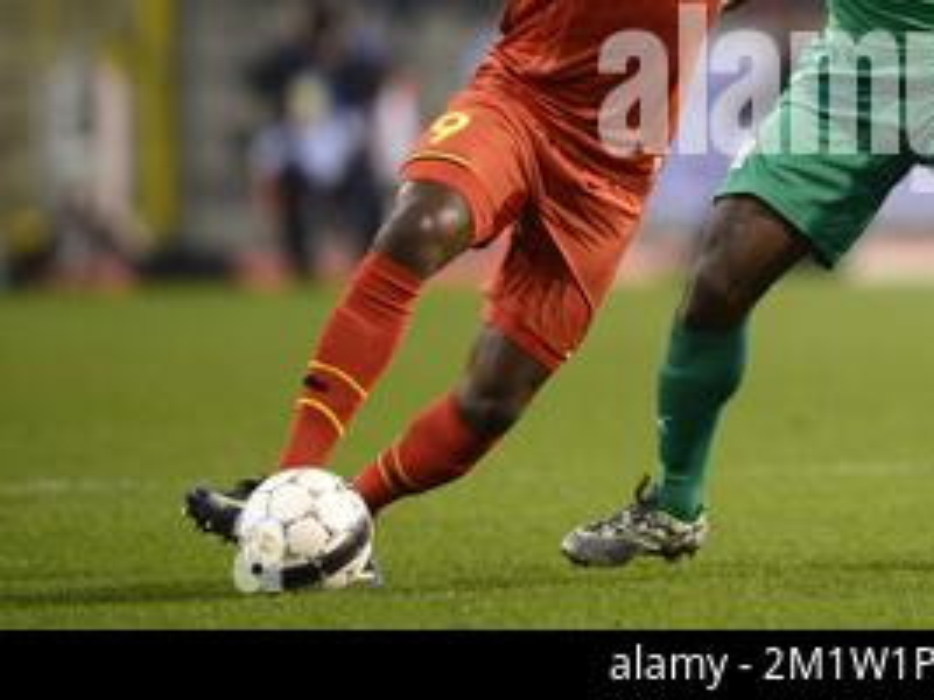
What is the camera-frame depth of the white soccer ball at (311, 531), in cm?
1445.3
